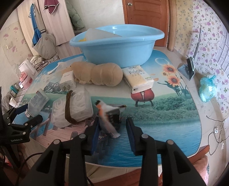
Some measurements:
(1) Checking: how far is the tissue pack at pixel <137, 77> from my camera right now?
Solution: approximately 0.153 meters
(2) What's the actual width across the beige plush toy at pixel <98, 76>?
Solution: approximately 0.037 meters
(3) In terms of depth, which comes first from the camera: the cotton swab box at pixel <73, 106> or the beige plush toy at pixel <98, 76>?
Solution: the cotton swab box
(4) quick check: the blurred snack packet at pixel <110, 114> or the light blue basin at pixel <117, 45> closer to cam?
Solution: the blurred snack packet
